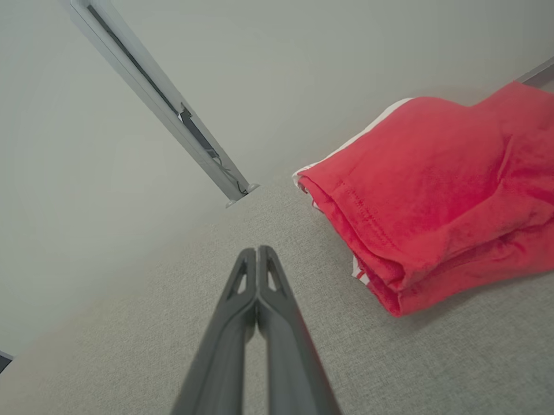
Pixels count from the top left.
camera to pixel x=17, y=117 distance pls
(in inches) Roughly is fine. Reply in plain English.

The camera is 23 inches from pixel x=17, y=117.

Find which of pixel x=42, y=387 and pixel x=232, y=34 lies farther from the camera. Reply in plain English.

Pixel x=232, y=34 is further.

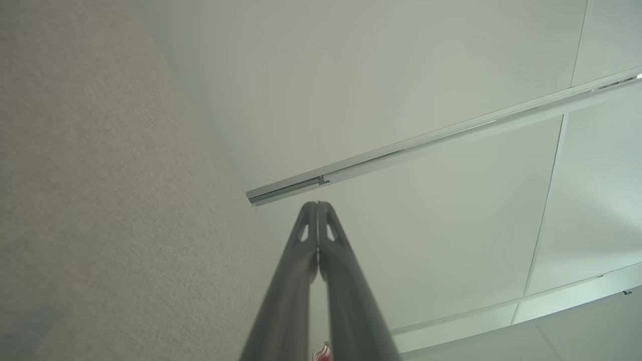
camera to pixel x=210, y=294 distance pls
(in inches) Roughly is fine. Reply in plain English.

The camera is 10 inches from pixel x=210, y=294.

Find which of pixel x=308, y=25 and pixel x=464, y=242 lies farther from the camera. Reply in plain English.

Pixel x=464, y=242 is further.

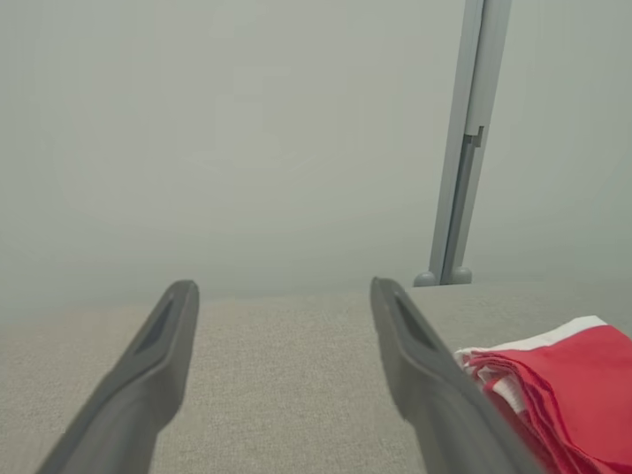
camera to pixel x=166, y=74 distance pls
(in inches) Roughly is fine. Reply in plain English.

The camera is 25 inches from pixel x=166, y=74.

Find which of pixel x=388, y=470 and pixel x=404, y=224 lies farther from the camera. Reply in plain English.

Pixel x=404, y=224 is further.

